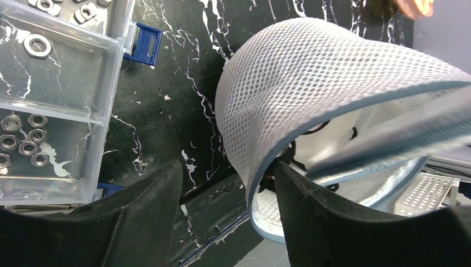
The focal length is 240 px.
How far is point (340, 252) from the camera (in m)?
0.06
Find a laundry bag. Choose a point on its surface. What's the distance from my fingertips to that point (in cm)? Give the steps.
Where the fingertips would meet: at (227, 164), depth ≈ 14.9 cm
Laundry bag: at (340, 105), depth ≈ 11.5 cm
Ahead = object depth − fingertip depth = 11.5 − 14.9 = -3.4 cm
Right of the fingertips ≈ 5.5 cm
Down from the fingertips ≈ -3.2 cm
Distance = √(ahead² + right² + down²) = √((-3.4)² + 5.5² + (-3.2)²) = 7.2 cm
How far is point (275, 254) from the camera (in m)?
0.36
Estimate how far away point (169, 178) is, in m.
0.12
